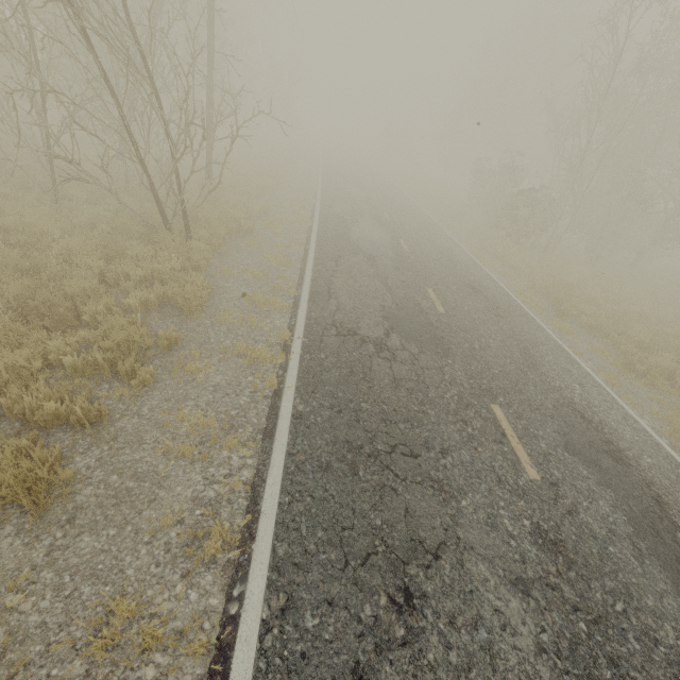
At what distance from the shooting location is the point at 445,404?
19.0 feet

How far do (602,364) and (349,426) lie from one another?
8402 mm

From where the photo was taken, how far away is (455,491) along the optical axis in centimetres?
436

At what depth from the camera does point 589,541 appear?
419 cm

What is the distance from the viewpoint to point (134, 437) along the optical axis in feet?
13.9

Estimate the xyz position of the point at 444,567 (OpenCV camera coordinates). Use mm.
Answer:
(1091, 2376, 3545)

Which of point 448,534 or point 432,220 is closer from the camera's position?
point 448,534

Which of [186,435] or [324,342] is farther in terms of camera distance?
[324,342]

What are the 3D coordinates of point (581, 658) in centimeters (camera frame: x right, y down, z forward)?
(223, 293, 313)

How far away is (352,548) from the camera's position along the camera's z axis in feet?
11.6

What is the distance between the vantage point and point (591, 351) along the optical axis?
393 inches

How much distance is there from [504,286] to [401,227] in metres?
5.85

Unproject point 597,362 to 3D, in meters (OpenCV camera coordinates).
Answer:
(7.13, 0.63, 9.41)

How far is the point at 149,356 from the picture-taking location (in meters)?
5.48

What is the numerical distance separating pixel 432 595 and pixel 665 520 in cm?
403

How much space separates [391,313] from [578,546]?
5450mm

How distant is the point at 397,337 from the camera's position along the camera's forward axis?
7371 millimetres

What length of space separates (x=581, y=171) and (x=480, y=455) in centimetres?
1867

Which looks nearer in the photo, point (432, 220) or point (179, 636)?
point (179, 636)

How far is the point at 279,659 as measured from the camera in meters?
2.72

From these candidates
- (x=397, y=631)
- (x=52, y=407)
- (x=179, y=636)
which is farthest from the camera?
(x=52, y=407)

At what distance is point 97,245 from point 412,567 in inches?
351

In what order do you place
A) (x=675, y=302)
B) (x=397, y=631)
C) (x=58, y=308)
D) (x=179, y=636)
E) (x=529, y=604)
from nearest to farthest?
1. (x=179, y=636)
2. (x=397, y=631)
3. (x=529, y=604)
4. (x=58, y=308)
5. (x=675, y=302)
